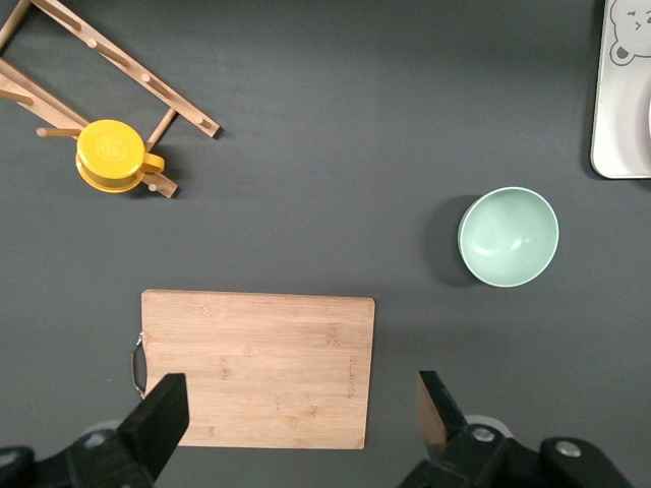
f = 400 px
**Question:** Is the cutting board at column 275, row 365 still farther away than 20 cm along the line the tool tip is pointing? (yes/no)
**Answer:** Yes.

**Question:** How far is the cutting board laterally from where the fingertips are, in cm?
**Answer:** Left: 6.9 cm.

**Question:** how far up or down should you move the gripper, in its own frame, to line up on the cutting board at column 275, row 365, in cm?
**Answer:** Down: 14.6 cm.

